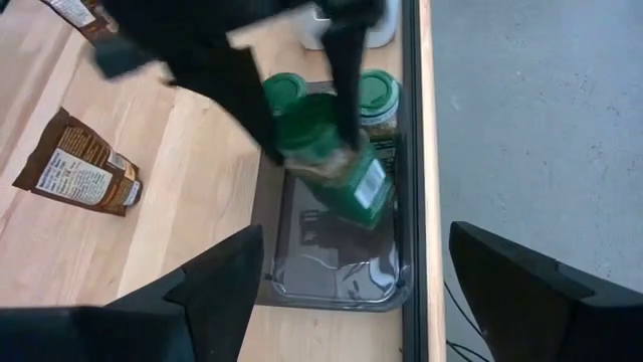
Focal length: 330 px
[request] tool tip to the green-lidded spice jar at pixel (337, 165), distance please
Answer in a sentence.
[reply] Right now, the green-lidded spice jar at pixel (337, 165) is 8.5 cm from the gripper tips.
